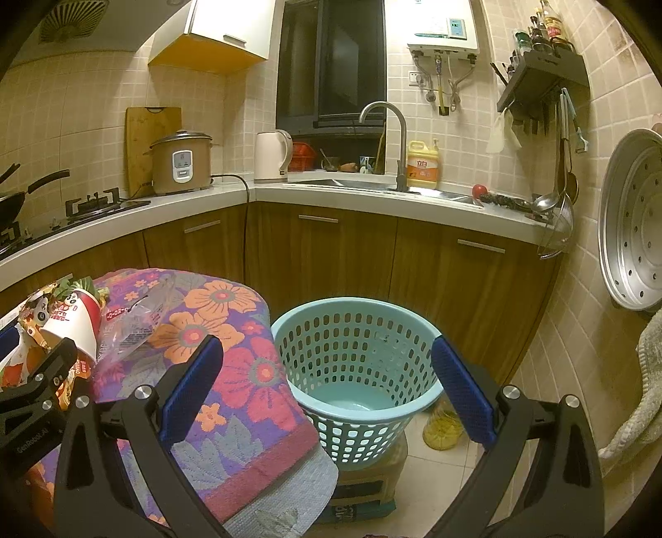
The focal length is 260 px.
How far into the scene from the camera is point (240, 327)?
287mm

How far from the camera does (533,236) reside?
51.1 centimetres

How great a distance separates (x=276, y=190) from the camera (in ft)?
2.718

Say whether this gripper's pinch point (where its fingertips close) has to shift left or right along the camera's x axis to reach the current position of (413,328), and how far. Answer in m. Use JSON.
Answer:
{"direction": "right", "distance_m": 0.143}

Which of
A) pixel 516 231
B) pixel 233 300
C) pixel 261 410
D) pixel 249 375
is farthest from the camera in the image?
pixel 516 231

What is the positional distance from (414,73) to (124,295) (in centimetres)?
139.8

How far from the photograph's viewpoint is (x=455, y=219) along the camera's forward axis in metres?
0.608

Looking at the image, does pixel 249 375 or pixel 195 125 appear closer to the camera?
pixel 249 375

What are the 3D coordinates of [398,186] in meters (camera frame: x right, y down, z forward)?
(0.291, -0.357, 1.027)

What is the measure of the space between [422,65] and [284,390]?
4.502 feet

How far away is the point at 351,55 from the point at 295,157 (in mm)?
738

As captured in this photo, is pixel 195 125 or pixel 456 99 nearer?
pixel 456 99

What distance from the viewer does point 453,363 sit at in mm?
85

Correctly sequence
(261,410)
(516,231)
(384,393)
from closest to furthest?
1. (261,410)
2. (384,393)
3. (516,231)

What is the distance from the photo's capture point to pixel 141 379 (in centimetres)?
19.1

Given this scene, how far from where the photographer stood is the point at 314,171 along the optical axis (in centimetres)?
138.0

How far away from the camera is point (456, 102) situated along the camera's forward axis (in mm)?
899

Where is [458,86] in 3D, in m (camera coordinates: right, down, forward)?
(0.610, -0.873, 0.867)

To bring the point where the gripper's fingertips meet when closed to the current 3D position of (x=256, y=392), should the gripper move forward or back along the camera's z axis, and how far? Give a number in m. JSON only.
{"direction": "forward", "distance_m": 0.075}

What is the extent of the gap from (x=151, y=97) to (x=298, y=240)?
105.4 cm

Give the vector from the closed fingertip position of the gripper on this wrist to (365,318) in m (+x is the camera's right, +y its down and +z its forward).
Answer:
(0.066, 0.056, 0.345)

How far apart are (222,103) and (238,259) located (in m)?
1.040

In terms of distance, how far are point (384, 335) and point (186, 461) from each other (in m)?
0.401

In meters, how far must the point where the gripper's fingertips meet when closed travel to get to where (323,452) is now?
0.139

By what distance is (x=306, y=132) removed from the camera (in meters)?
1.358

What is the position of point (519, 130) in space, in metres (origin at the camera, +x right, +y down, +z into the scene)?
(0.767, -0.564, 0.702)

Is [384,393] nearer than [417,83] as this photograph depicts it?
Yes
